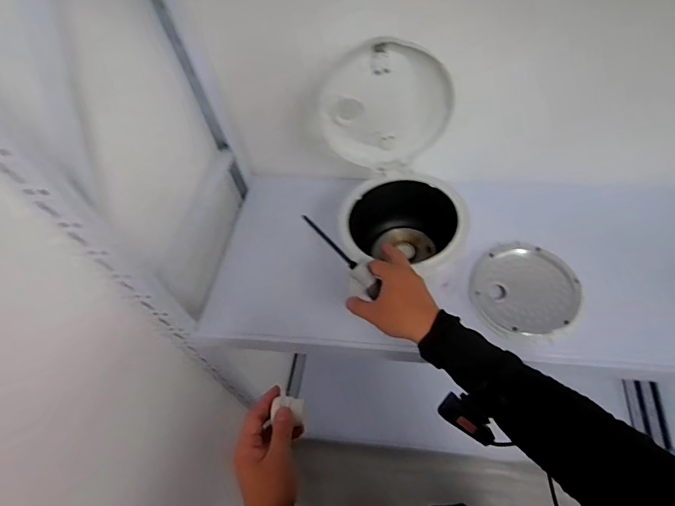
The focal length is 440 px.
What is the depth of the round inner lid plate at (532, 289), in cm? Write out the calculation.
Edge pixels: (468, 290), (582, 290)
True size across the view ≈ 21.0 cm
Size in the image = 582 - 468 = 114 px
Depth = focal length × true size / size in the image = 440 × 21.0 / 114 = 81.1 cm
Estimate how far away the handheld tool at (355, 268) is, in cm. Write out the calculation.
Edge pixels: (302, 214), (376, 298)
True size across the view ≈ 15.4 cm
Size in the image = √((376 - 302)² + (298 - 214)²) = 112 px
Depth = focal length × true size / size in the image = 440 × 15.4 / 112 = 60.5 cm
